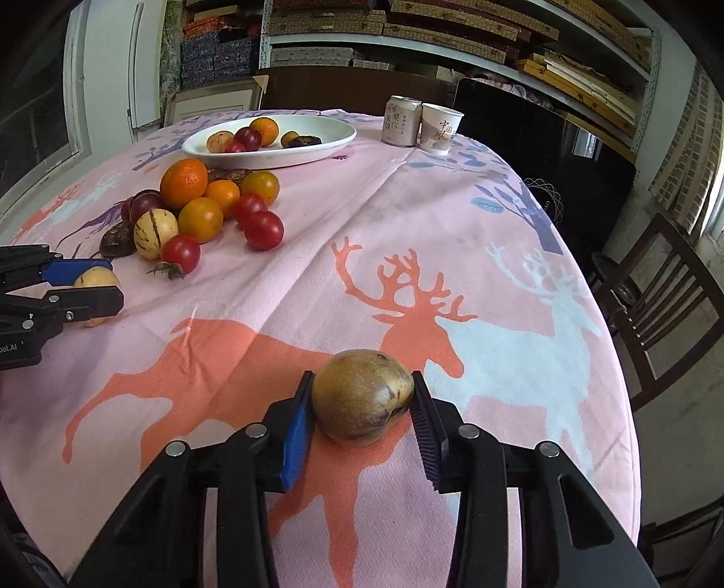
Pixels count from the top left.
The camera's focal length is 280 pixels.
> gripper aperture needed for the brownish-yellow fruit?
It's about 4.0 centimetres across.
> So how far away from us is the pink tablecloth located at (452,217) in this picture?
Its depth is about 24.5 centimetres.
> Tell me how far into the scene the brownish-yellow fruit sits, measured from the camera.
9.1 centimetres, roughly.
